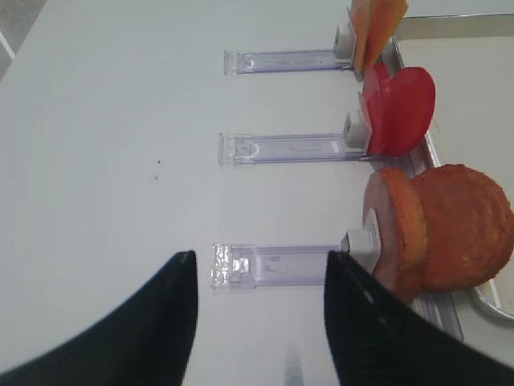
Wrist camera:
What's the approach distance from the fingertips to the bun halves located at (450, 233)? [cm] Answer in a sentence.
Measured along the approach axis, the fingertips are short of the bun halves located at (450, 233) by 13.6 centimetres.

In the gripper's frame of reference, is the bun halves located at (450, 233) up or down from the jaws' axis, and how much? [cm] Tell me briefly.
Move 6.7 centimetres down.

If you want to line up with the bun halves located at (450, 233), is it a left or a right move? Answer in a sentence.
In the photo, the bun halves located at (450, 233) are found to the right of the gripper.

